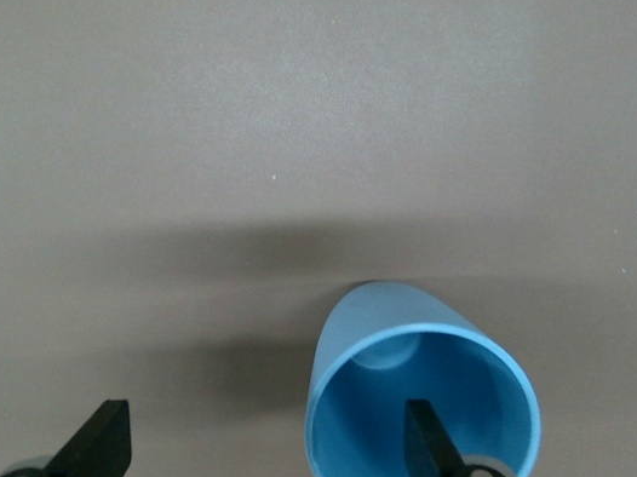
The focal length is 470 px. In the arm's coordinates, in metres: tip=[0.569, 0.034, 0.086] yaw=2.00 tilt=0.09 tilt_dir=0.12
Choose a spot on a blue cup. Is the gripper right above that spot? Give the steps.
Blue cup: at (392, 348)
Where the gripper would land: (284, 315)
Gap right in the picture ≈ 0.061 m
Gap up in the picture ≈ -0.020 m
Picture right, in the arm's axes = (cos(yaw), sin(yaw)) = (cos(2.00), sin(2.00)) = (-0.416, 0.909)
Picture up, in the arm's axes = (-sin(yaw), cos(yaw)) = (-0.909, -0.416)
Move = gap right * picture right + gap up * picture up = 0.061 * (-0.416, 0.909) + (-0.020) * (-0.909, -0.416) = (-0.007, 0.064) m
Goal = tip + move = (0.569, 0.034) + (-0.007, 0.064) = (0.562, 0.098) m
Distance to move = sqrt((-0.007)^2 + 0.064^2) = 0.064 m
Lined up (within 0.02 m)? 0.064 >= 0.02, so no
